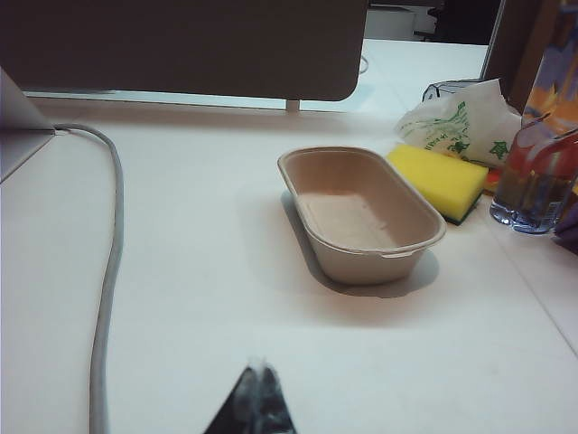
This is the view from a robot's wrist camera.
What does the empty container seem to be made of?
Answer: It seems to be made of molded paper pulp or cardboard.
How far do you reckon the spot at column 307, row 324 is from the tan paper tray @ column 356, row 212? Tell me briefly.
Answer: ~16.2 centimeters
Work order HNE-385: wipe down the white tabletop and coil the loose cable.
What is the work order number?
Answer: HNE-385
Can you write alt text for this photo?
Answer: Several everyday items sit on a white tabletop, seen from a robot's gripper camera.
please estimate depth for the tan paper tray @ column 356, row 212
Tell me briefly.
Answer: Close to 42.3 centimeters.
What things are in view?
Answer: Tan tray, yellow sponge, crumpled plastic bag, clear glass, gray cable, dark panel, white table
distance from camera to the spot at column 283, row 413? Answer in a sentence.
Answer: The depth is 23.5 centimeters.
